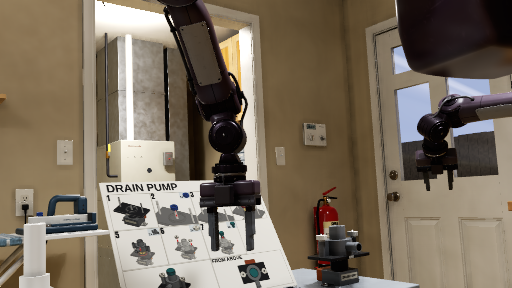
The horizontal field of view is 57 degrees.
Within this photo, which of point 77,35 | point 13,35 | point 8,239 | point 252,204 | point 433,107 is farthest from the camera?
point 433,107

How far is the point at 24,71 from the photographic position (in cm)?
212.1

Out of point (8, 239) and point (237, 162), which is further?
point (8, 239)

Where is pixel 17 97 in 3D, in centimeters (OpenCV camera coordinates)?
(-105.6, -20.6, 209.1)

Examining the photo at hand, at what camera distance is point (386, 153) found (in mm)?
3150

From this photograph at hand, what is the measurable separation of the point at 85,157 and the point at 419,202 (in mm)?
1980

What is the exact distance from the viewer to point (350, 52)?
11.235 ft

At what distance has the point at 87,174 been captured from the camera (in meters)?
2.220

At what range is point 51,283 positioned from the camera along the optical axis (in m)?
2.087

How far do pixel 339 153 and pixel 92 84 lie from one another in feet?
5.713

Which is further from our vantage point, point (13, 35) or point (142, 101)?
point (142, 101)

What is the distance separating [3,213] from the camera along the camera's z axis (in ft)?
6.580

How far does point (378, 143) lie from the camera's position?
10.458 feet

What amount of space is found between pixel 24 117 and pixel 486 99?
6.058ft

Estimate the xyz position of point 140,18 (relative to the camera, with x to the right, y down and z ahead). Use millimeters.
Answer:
(-930, -1010, 3801)

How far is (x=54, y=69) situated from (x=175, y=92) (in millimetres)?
2357

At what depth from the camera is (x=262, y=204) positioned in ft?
4.038

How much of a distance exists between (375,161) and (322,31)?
38.74 inches

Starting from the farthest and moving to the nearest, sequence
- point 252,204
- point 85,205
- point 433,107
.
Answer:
1. point 433,107
2. point 85,205
3. point 252,204

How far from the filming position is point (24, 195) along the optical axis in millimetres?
2055

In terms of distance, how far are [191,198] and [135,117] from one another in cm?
321.6

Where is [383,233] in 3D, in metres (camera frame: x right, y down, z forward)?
(0.845, 0.593, 3.131)

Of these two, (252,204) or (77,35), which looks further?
(77,35)
